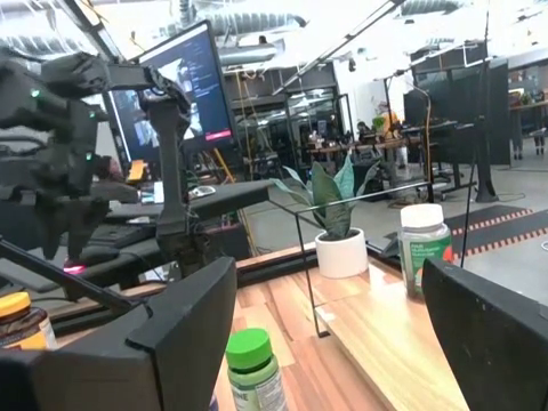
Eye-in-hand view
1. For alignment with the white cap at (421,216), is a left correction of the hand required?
No.
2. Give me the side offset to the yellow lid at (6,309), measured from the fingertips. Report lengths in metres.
Left 0.229 m.
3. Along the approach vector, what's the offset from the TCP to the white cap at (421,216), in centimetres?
Roughly 31.9 cm.
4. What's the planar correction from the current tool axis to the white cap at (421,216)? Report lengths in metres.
Right 0.136 m; down 0.111 m.
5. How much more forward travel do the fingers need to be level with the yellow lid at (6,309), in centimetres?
Roughly 13.3 cm.
